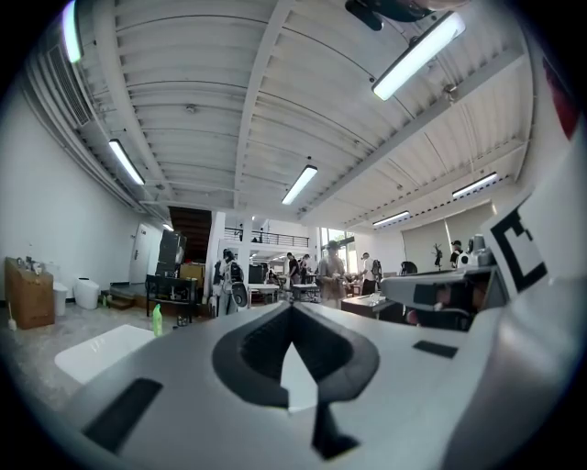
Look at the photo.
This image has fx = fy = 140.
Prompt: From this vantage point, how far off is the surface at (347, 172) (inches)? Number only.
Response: 90

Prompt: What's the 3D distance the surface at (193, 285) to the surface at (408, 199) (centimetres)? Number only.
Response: 524

